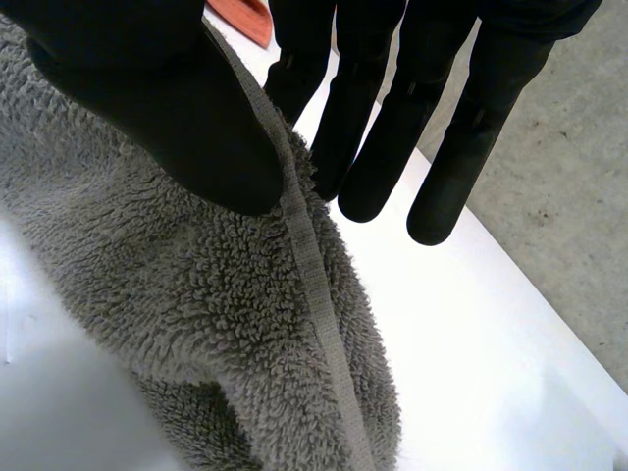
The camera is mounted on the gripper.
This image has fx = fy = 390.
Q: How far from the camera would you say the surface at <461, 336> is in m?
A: 0.338
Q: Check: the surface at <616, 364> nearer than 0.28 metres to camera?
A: No
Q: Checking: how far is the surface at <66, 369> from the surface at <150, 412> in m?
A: 0.036
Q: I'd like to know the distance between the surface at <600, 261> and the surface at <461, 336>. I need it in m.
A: 0.338
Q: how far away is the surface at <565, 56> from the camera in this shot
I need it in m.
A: 0.530
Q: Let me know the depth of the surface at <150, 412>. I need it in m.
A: 0.151
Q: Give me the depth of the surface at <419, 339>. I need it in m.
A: 0.296
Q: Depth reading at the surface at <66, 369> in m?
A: 0.146
